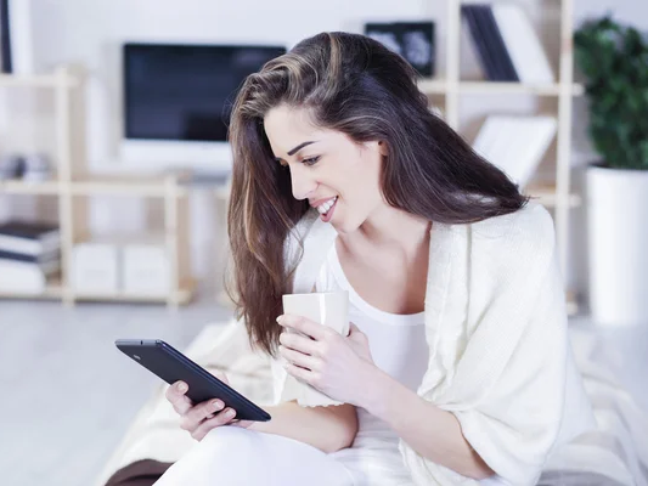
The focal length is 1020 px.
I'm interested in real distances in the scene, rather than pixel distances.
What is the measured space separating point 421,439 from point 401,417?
61 millimetres

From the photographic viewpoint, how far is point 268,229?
1609 millimetres

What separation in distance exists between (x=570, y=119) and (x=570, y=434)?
9.05ft

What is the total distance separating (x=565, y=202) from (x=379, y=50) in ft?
8.53

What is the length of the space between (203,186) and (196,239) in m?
0.47

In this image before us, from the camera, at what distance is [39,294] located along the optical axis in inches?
167

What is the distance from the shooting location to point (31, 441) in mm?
2728

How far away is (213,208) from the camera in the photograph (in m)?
4.41

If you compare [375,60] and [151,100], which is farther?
[151,100]

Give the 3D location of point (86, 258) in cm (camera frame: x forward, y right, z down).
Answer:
(415, -97, 6)

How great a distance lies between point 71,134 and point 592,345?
2445 millimetres

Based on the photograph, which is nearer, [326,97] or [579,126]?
[326,97]

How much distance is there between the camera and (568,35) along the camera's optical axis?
3871 mm

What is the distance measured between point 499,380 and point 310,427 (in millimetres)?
325

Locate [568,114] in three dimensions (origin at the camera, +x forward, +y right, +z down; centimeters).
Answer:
(390, 93, -49)

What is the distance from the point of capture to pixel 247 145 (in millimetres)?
1559

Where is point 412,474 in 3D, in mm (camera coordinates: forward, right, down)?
(1489, 130, 338)

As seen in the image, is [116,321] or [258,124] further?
[116,321]

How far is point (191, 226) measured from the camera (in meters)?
4.42

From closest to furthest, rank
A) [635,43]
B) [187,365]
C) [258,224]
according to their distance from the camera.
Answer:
1. [187,365]
2. [258,224]
3. [635,43]

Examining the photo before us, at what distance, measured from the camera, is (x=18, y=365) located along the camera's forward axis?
3375 millimetres

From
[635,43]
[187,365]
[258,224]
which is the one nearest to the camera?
[187,365]

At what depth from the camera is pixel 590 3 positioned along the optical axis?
161 inches
